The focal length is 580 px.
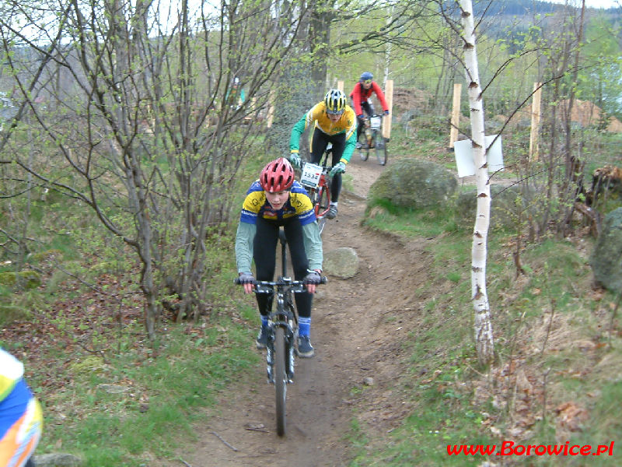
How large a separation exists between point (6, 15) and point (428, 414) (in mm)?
5069

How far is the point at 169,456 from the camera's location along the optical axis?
14.7 ft

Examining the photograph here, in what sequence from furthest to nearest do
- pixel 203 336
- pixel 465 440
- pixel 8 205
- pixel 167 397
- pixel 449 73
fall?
1. pixel 449 73
2. pixel 8 205
3. pixel 203 336
4. pixel 167 397
5. pixel 465 440

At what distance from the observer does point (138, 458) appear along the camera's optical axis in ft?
14.0

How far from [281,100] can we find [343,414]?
13.1ft

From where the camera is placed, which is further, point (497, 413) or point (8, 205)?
point (8, 205)

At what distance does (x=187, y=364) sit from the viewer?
5.77 metres

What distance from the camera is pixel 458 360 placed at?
17.0ft

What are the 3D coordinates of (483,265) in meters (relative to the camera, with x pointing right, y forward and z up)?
(1.41, 4.79, -0.26)

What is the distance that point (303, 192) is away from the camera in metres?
5.33

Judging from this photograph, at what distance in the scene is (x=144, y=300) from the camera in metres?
6.32

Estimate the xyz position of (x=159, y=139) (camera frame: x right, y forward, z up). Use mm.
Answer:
(-1696, 6559, 1051)

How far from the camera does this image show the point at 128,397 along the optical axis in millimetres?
5020

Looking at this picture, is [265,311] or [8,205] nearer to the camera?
[265,311]

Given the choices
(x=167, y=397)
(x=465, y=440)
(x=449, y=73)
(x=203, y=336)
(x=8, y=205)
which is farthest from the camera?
(x=449, y=73)

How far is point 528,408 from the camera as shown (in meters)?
4.03

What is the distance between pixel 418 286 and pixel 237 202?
2905 mm

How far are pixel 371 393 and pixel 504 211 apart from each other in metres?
3.33

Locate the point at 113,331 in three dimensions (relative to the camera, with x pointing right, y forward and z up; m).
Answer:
(-2.08, 6.16, -1.03)

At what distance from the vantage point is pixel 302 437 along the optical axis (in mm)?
4914

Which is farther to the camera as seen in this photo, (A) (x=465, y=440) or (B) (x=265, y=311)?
(B) (x=265, y=311)

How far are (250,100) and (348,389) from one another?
317cm

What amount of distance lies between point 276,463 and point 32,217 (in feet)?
23.2
